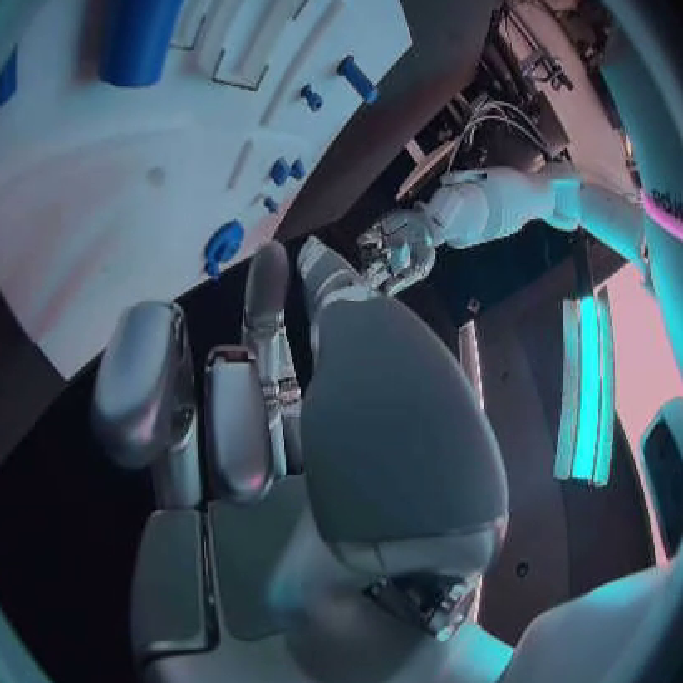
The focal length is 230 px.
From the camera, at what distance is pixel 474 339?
2.63 m

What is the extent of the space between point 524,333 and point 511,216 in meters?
2.29

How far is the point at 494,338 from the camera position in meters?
2.33

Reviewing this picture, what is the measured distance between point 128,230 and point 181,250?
0.09 m

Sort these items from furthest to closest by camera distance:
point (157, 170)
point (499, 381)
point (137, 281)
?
point (499, 381) > point (137, 281) > point (157, 170)

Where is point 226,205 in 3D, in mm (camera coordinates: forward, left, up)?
(219, 130, 127)

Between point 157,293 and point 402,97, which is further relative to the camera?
point 402,97

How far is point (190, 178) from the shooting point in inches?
5.66

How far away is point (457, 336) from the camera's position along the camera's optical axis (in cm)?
290.5

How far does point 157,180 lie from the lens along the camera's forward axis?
0.372 ft

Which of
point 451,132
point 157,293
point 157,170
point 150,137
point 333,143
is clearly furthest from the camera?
point 451,132

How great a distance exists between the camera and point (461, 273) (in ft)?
8.70

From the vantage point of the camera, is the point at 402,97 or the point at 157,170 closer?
the point at 157,170

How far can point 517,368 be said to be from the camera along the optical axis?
1.85 m

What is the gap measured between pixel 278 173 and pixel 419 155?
1.44 m

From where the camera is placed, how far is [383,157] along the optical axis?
0.54 m

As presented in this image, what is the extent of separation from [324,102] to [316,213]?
1.180 feet

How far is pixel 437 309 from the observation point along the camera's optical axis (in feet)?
8.16

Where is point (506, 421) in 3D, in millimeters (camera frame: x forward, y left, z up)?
(1698, -1504, -573)

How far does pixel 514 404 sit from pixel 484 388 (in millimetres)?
425

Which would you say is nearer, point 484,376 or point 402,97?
point 402,97

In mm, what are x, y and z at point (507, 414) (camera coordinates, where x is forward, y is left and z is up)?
(1720, -1537, -532)

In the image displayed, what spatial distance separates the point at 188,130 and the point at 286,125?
10.9cm
